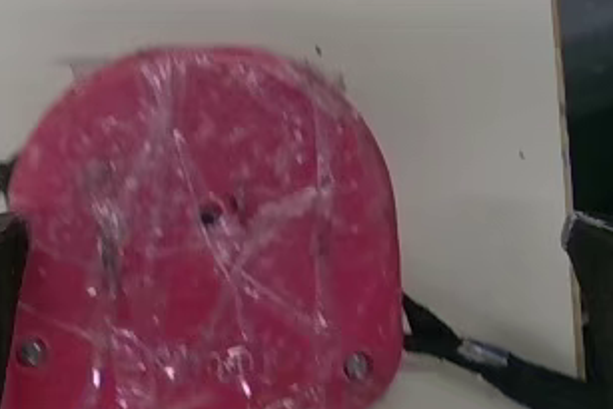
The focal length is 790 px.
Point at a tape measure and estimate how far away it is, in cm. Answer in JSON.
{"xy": [200, 240], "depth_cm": 10.1}
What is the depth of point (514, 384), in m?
0.120
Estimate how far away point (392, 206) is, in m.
0.106
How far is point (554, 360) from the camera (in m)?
0.124
